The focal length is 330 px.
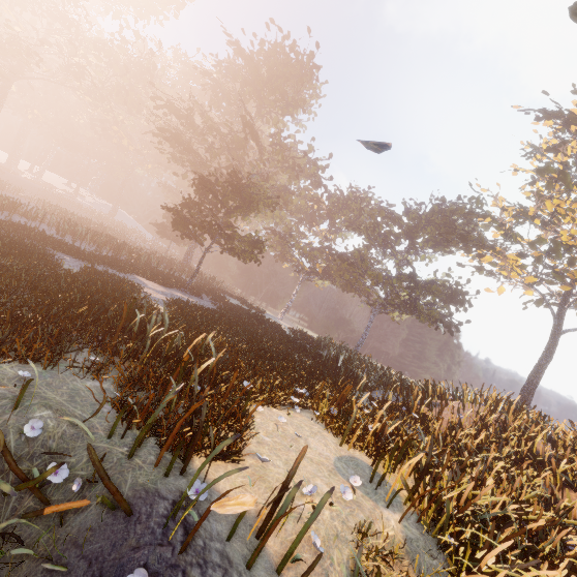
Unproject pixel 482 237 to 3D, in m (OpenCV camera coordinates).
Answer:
(16.23, -4.31, 26.82)

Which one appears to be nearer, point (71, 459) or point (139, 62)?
point (71, 459)

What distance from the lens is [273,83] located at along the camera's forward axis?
1310 inches

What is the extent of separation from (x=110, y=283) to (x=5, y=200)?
64.4ft

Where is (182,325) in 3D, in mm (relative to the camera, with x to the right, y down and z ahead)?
(-3600, 1239, 11541)

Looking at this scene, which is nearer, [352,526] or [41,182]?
[352,526]

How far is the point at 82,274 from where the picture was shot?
12469mm

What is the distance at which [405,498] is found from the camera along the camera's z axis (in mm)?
6461

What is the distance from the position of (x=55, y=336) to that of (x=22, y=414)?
2381mm

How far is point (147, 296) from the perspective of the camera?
47.0 ft

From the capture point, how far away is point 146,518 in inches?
146

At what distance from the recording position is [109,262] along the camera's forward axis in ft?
65.4

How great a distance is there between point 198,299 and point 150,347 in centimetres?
1400

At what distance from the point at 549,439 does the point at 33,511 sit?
56.6ft

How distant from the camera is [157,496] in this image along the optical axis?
3.98 metres

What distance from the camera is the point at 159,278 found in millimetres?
21992

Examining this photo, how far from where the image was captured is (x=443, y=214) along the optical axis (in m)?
31.1

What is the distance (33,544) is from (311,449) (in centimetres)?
468

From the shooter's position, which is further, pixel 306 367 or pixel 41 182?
pixel 41 182

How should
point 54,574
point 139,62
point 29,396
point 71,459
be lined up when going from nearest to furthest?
1. point 54,574
2. point 71,459
3. point 29,396
4. point 139,62

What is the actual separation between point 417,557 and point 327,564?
1.86m

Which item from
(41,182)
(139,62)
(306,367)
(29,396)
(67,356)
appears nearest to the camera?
(29,396)

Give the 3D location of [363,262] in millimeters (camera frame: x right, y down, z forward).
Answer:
(7345, -2604, 31774)
